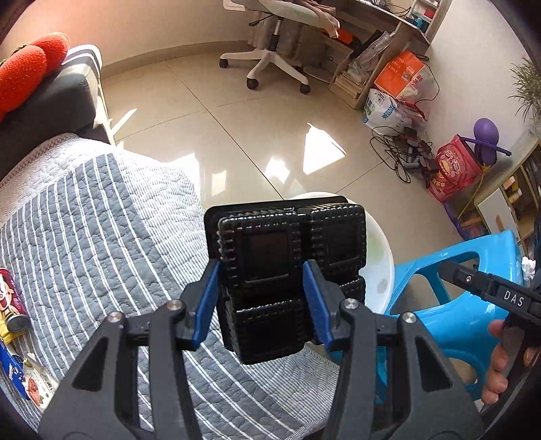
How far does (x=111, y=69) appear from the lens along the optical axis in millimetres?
819

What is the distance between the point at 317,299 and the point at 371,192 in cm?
80.0

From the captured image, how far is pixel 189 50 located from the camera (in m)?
1.054

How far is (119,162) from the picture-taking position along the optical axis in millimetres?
263

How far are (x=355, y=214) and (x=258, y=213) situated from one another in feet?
0.220

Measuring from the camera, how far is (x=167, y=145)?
0.651 m

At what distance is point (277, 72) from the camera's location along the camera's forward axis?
1.109 meters

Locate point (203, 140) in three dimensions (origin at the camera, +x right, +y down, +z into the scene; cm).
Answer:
(-20.5, -25.7, 69.4)

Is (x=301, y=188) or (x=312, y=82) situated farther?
(x=312, y=82)

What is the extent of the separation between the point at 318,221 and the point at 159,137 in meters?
0.735

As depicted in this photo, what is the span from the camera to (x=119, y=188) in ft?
0.794

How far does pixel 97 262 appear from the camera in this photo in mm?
193

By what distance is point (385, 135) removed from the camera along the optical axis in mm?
1016

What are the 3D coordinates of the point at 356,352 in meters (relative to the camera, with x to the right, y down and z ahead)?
(0.029, 0.043, 0.049)

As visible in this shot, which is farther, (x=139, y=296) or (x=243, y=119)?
(x=243, y=119)

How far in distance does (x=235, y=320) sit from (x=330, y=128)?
3.261ft

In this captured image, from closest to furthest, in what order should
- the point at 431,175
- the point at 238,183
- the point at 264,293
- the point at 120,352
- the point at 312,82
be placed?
1. the point at 120,352
2. the point at 264,293
3. the point at 238,183
4. the point at 431,175
5. the point at 312,82

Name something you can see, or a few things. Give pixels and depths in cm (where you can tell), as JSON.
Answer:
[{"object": "black ridged plastic tray", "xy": [335, 237], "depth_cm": 12.7}, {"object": "striped quilted table cover", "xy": [101, 237], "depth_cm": 20.8}, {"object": "white trash bin", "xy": [380, 257], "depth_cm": 25.2}, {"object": "red can", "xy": [10, 298]}, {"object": "office chair", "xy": [271, 51], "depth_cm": 94.4}]
